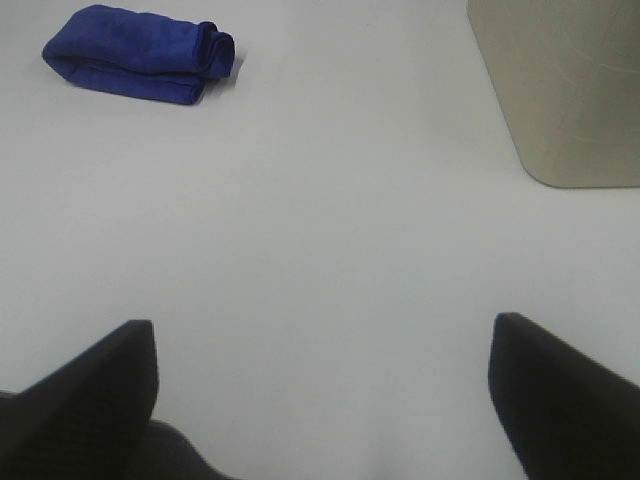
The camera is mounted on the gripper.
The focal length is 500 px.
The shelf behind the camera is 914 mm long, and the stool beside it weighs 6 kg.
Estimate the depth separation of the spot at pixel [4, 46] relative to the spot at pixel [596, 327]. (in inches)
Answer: 7.7 in
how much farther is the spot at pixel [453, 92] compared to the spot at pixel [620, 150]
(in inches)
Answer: 5.4 in
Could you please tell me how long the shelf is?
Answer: 914 mm
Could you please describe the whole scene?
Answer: A folded dark blue cloth lies near the top left of a plain, pale surface. Part of a beige, box-like object with a rounded corner is visible at the top right. Two dark gripper fingers reach in from the bottom corners, with empty surface between them.
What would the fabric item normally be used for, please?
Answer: A cloth like this is normally used for wiping or drying things.
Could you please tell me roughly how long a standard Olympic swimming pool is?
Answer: 50 metres
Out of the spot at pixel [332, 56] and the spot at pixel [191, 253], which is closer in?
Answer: the spot at pixel [191, 253]
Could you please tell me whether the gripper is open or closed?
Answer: It is open.
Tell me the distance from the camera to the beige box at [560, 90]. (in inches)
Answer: 14.8 in
